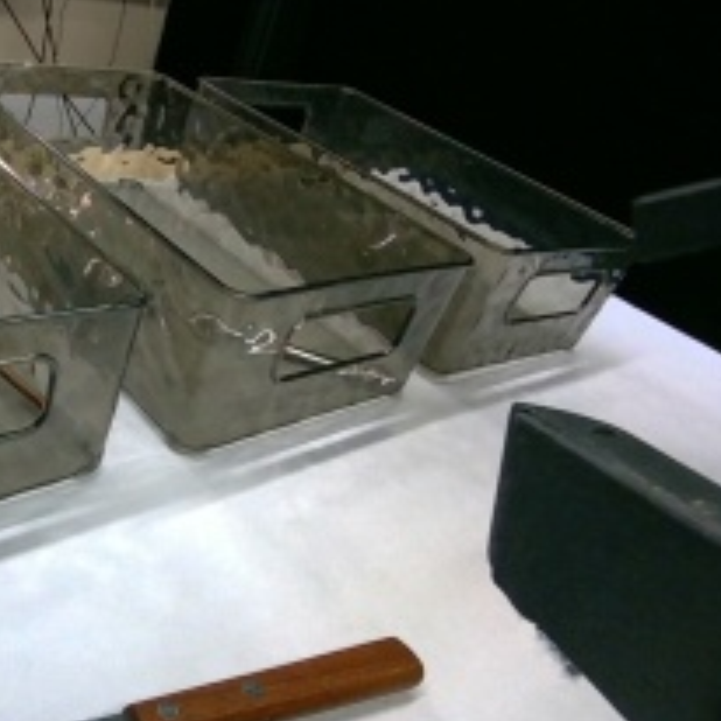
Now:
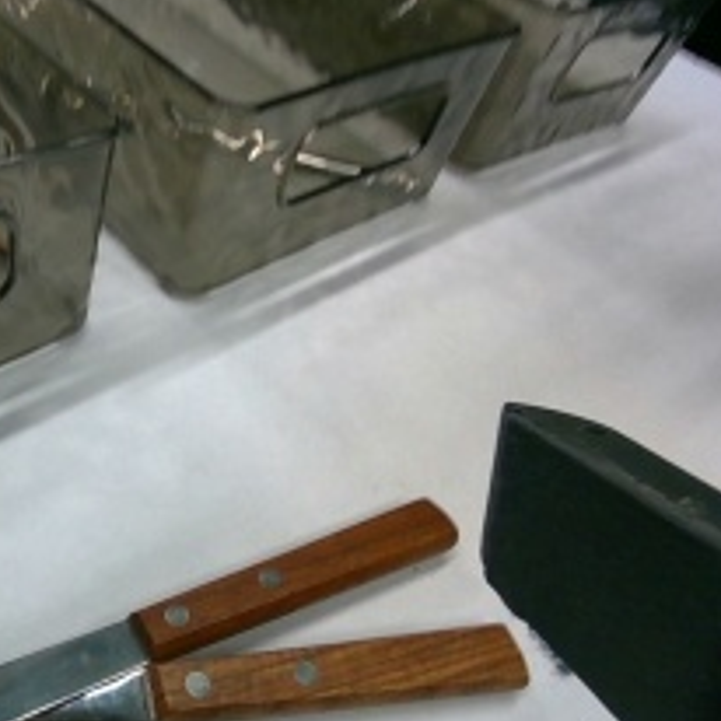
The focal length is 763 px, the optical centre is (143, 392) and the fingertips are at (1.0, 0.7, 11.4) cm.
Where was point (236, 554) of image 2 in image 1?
[223, 669]
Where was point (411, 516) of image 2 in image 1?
[380, 650]
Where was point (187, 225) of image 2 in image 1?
[193, 393]
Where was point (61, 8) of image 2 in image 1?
[103, 213]
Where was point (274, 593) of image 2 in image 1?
[256, 702]
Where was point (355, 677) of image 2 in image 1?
out of view
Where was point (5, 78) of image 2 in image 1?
[54, 262]
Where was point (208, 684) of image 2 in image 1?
out of view
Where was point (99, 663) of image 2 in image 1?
out of view
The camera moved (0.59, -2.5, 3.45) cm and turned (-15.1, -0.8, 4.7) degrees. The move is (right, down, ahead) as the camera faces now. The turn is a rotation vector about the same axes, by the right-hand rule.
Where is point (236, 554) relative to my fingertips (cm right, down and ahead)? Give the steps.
Same point in image 1: (223, 669)
Lens distortion: small
Corrected for the turn = (223, 669) rotated by (15.1, 0.8, -4.7) degrees = (242, 450)
Shift in y = 450 - 554 = -104 px
Pixels from centre = 450 - 392 = 58 px
Depth = (focal length * move down - pixels from centre * move ahead) / shift = (763 * (-2.5) - 58 * 3.45) / (-104) = (-1907.5 - 200.1) / (-104) = -2107.6 / (-104) = 20.3 cm
Right of the camera = (x - centre x) * depth / focal length = (236 - 143) * 20.3 / 763 = 2.5 cm
Down from the camera = (y - centre y) * depth / focal length = (554 - 392) * 20.3 / 763 = 4.3 cm
Offset = (right, down, depth) - fingertips = (2.5, 4.3, 20.3) - (1.0, 0.7, 11.4) = (1.5, 3.6, 8.9) cm
Between the fingers? no
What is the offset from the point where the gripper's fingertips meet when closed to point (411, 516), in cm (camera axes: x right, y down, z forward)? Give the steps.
Same point in image 1: (380, 650)
Lens distortion: small
Corrected for the turn = (380, 650) rotated by (15.1, 0.8, -4.7) degrees = (392, 421)
Shift in y = 421 - 516 = -95 px
Pixels from centre = 421 - 392 = 29 px
Depth = (focal length * move down - pixels from centre * move ahead) / shift = (763 * (-2.5) - 29 * 3.45) / (-95) = (-1907.5 - 100.05) / (-95) = -2007.55 / (-95) = 21.1 cm
Right of the camera = (x - centre x) * depth / focal length = (411 - 143) * 21.1 / 763 = 7.4 cm
Down from the camera = (y - centre y) * depth / focal length = (516 - 392) * 21.1 / 763 = 3.4 cm
Offset = (right, down, depth) - fingertips = (7.4, 3.4, 21.1) - (1.0, 0.7, 11.4) = (6.4, 2.7, 9.7) cm
Between the fingers? no
